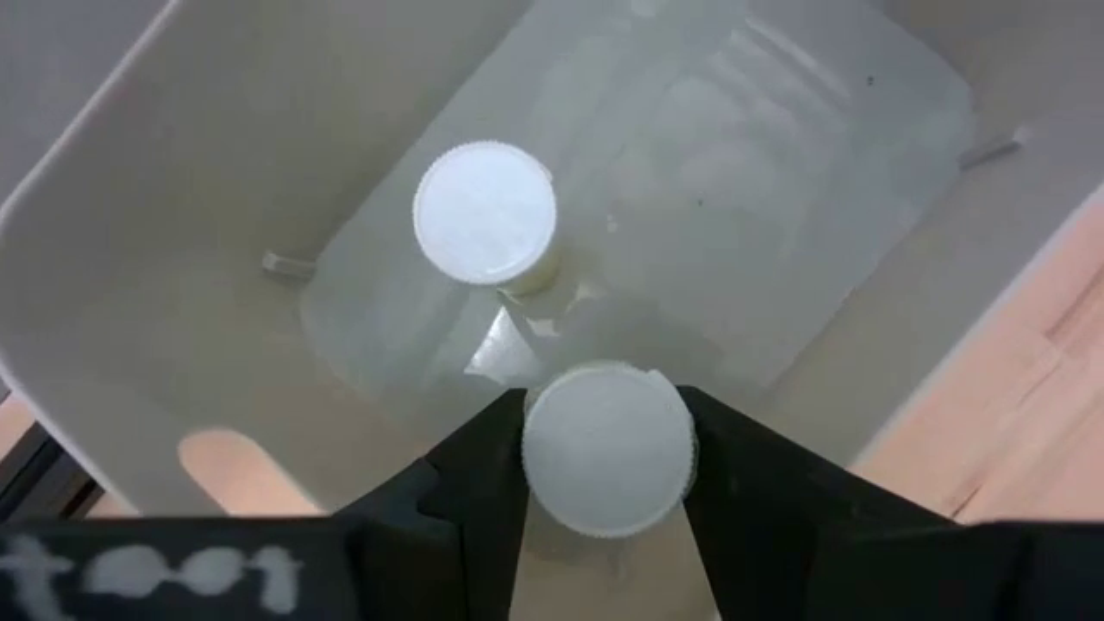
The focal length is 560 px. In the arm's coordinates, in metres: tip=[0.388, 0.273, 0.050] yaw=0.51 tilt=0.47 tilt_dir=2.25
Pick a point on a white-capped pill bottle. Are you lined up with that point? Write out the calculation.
White-capped pill bottle: pixel (609, 449)
Going straight down, the gripper lands at: (608, 413)
Offset right in the picture ≈ 0.000 m
Offset up in the picture ≈ -0.004 m
Picture right, in the arm's axes = (cos(yaw), sin(yaw)) = (cos(0.51), sin(0.51)) = (0.873, 0.488)
Picture up, in the arm's axes = (-sin(yaw), cos(yaw)) = (-0.488, 0.873)
Move = offset right * picture right + offset up * picture up = 0.000 * (0.873, 0.488) + (-0.004) * (-0.488, 0.873) = (0.002, -0.003) m
New position = tip + move = (0.388, 0.273) + (0.002, -0.003) = (0.390, 0.270) m
Length of the move = sqrt(0.002^2 + (-0.003)^2) = 0.004 m
Lined up (within 0.02 m)? 0.004 < 0.02, so yes
